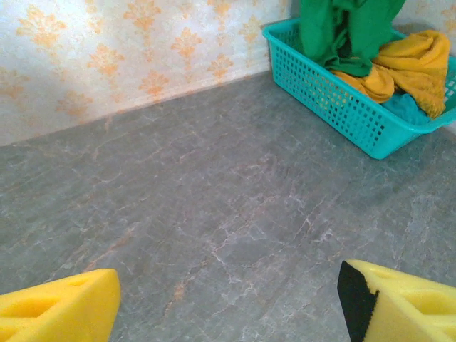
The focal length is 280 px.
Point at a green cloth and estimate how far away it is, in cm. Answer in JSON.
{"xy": [343, 32], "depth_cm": 47.7}
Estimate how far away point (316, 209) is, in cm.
40.5
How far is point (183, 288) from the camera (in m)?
0.32
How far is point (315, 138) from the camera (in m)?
0.50
